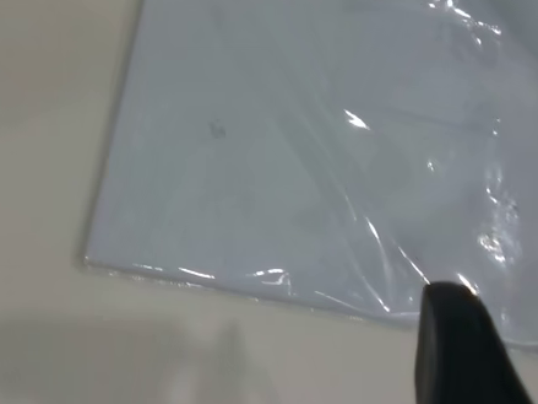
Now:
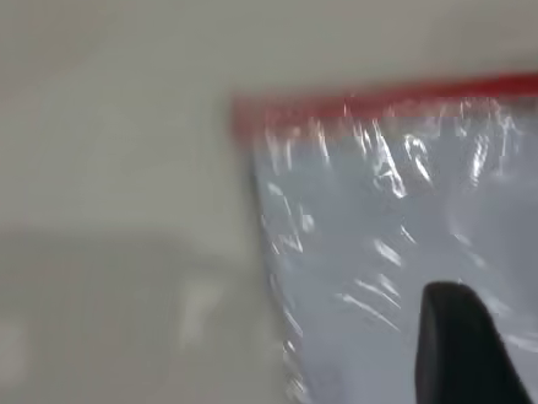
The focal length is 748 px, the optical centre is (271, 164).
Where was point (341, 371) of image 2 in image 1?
[311, 334]
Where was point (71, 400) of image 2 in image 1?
[76, 340]
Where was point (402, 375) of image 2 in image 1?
[365, 342]
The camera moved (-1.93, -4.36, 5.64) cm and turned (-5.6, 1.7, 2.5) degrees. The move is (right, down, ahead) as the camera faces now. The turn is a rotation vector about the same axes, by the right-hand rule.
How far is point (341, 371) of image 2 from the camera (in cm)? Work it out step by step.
In image 1: (311, 334)
Lens distortion: small
With the camera's turn undone = (311, 334) rotated by (5.6, -1.7, -2.5) degrees = (294, 257)
Disparity in y = 257 − 371 = -114 px
Pixels from centre = 257 − 164 = 93 px
Depth = (focal length × move down − pixels from centre × move ahead) / disparity = (748 × (-4.36) − 93 × 5.64) / (-114) = (-3261.28 − 524.52) / (-114) = -3785.8 / (-114) = 33.2 cm
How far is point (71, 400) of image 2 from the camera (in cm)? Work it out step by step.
In image 1: (76, 340)
Lens distortion: small
With the camera's turn undone = (76, 340) rotated by (5.6, -1.7, -2.5) degrees = (62, 274)
Disparity in y = 274 − 400 = -126 px
Pixels from centre = 274 − 164 = 110 px
Depth = (focal length × move down − pixels from centre × move ahead) / disparity = (748 × (-4.36) − 110 × 5.64) / (-126) = (-3261.28 − 620.4) / (-126) = -3881.68 / (-126) = 30.8 cm
